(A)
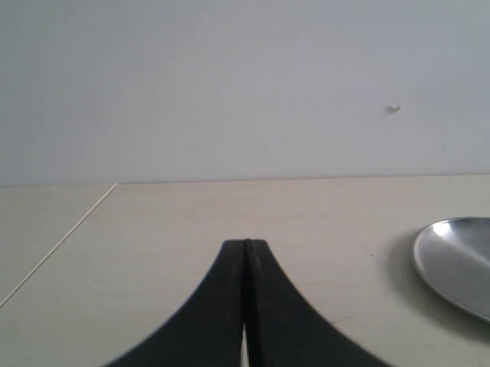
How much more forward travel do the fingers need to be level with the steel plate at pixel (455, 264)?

~27.3cm.

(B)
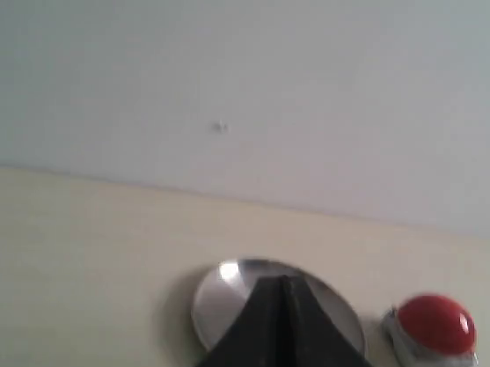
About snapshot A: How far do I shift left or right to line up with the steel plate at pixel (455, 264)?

24.4cm to the right.

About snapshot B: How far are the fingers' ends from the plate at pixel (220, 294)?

~38.1cm.

